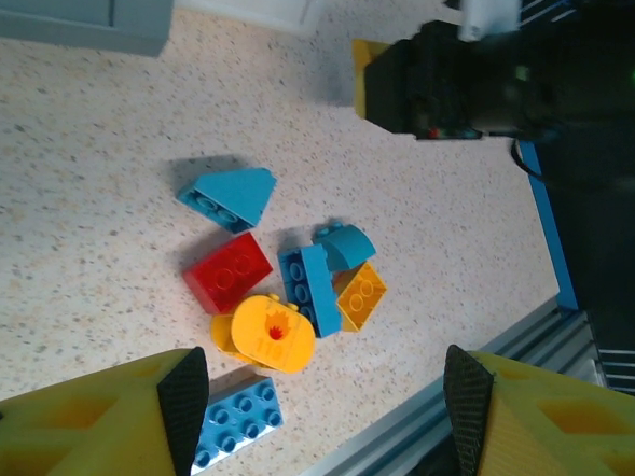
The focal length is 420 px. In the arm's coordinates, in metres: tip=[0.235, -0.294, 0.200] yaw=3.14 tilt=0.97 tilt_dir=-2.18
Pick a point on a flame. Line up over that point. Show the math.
Flame: at (276, 321)
Where the gripper would land: (114, 348)
Error right in the picture ≈ 0.086 m
Error up in the picture ≈ 0.017 m
Picture right, in the arm's axes = (cos(yaw), sin(yaw)) = (cos(3.14), sin(3.14)) = (-1.000, 0.002)
Picture up, in the arm's axes = (-sin(yaw), cos(yaw)) = (-0.002, -1.000)
Move = error right × picture right + error up × picture up = 0.086 × (-1.000, 0.002) + 0.017 × (-0.002, -1.000) = (-0.086, -0.017) m
Goal = tip + move = (0.235, -0.294) + (-0.086, -0.017) = (0.149, -0.311) m
Length of the move = √((-0.086)² + (-0.017)²) = 0.088 m
Lined up already (within 0.02 m)? 0.088 ≥ 0.02, so no
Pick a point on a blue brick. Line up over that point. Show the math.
Blue brick: at (307, 283)
Where the gripper would land: (114, 348)
Error right in the picture ≈ 0.118 m
Error up in the picture ≈ 0.044 m
Picture right, in the arm's axes = (cos(yaw), sin(yaw)) = (cos(3.14), sin(3.14)) = (-1.000, 0.002)
Picture up, in the arm's axes = (-sin(yaw), cos(yaw)) = (-0.002, -1.000)
Move = error right × picture right + error up × picture up = 0.118 × (-1.000, 0.002) + 0.044 × (-0.002, -1.000) = (-0.118, -0.044) m
Goal = tip + move = (0.235, -0.294) + (-0.118, -0.044) = (0.117, -0.338) m
Length of the move = √((-0.118)² + (-0.044)²) = 0.126 m
Lined up already (within 0.02 m)? 0.126 ≥ 0.02, so no
